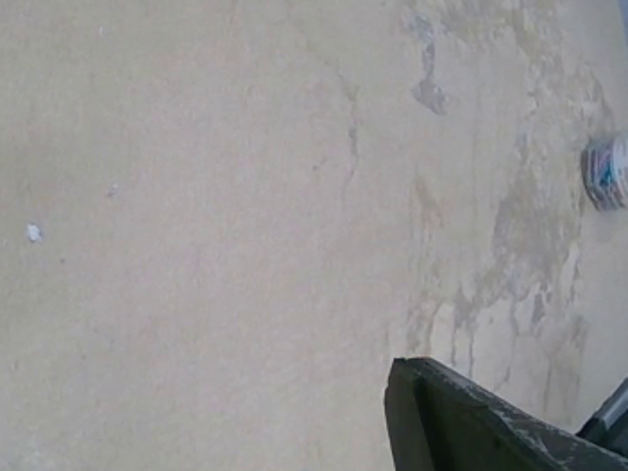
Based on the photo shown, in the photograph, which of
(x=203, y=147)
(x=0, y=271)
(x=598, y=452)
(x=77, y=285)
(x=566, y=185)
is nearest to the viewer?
(x=598, y=452)

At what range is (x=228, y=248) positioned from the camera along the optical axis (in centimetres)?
31.3

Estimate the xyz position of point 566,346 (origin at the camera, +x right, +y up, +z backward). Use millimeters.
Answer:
(171, -77, -556)

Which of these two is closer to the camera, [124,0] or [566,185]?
[124,0]

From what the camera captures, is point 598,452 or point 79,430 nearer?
point 598,452

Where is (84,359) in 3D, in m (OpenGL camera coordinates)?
(-0.079, -0.042, -0.255)

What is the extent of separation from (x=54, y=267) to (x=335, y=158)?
166mm

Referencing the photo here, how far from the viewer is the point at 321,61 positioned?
37.5cm

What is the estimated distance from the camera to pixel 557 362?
1.782ft

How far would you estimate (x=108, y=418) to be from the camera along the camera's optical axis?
0.850ft

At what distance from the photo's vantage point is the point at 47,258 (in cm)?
24.7

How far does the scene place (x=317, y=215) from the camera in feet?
1.181

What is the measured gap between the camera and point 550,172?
0.566 m

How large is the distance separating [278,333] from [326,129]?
104 millimetres

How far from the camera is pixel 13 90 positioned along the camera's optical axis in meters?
0.244

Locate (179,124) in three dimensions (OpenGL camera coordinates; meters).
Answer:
(-0.054, 0.044, -0.300)

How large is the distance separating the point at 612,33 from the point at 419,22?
1.034ft

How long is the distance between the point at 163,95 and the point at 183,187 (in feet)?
0.119

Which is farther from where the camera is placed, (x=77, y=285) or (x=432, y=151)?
(x=432, y=151)

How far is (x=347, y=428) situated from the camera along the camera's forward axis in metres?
0.362

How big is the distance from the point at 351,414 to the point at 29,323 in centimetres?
17.5

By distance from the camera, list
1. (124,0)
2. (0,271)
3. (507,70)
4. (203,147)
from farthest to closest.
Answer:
1. (507,70)
2. (203,147)
3. (124,0)
4. (0,271)

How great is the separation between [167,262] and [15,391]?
3.04 inches
